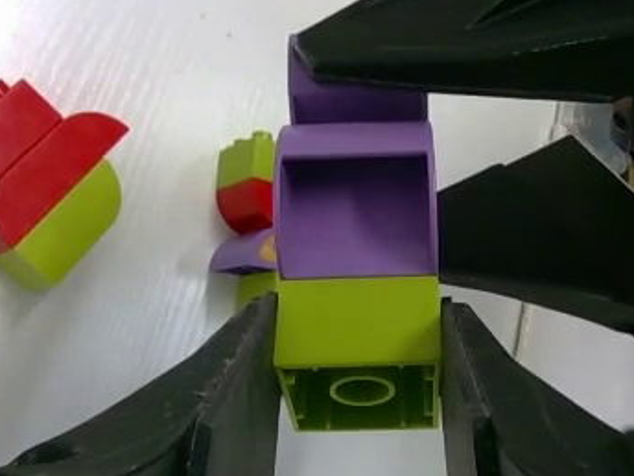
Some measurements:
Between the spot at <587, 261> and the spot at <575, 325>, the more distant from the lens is the spot at <575, 325>.
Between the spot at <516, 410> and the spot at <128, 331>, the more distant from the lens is the spot at <128, 331>.
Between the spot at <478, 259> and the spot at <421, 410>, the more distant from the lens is the spot at <478, 259>.
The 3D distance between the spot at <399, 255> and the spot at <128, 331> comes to 19.2cm.
